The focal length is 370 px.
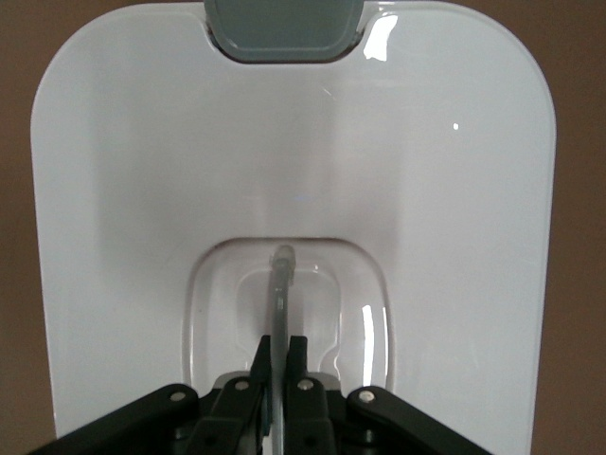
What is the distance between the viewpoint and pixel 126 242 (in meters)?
0.166

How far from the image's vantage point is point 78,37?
0.511ft

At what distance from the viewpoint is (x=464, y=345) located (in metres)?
0.167

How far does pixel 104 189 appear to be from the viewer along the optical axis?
163 mm

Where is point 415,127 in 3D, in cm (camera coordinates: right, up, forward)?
(4.6, 4.4, 15.5)

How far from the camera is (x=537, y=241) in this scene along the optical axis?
16.0 cm

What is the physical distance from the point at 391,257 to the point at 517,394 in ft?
0.304

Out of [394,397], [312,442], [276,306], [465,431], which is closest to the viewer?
[312,442]

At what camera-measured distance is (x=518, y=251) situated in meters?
0.161

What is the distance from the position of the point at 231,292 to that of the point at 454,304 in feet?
0.331

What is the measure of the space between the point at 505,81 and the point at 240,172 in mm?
118

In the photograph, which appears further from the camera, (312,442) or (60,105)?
(60,105)

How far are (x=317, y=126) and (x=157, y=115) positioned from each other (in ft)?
0.229

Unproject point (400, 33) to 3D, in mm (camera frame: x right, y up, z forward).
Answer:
(39, 81, 149)

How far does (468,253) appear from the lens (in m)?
0.162

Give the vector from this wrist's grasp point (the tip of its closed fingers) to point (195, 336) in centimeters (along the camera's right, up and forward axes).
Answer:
(-4.1, 1.3, 0.7)

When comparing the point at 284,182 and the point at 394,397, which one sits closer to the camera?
the point at 394,397

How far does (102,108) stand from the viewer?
0.522ft

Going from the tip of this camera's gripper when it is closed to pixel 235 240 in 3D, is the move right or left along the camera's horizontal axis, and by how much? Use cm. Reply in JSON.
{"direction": "left", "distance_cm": 2.2}

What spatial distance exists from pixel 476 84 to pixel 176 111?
5.04 inches

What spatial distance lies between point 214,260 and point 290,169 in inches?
2.12

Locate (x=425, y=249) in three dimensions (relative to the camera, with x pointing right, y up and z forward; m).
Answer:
(0.053, -0.008, 0.162)

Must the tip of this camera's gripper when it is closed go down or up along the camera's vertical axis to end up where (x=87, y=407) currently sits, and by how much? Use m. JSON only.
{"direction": "down", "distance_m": 0.024}

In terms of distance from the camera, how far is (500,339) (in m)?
0.166

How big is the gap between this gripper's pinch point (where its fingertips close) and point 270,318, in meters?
0.024

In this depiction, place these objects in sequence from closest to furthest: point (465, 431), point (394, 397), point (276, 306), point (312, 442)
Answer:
1. point (312, 442)
2. point (394, 397)
3. point (276, 306)
4. point (465, 431)

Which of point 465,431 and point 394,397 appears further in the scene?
point 465,431
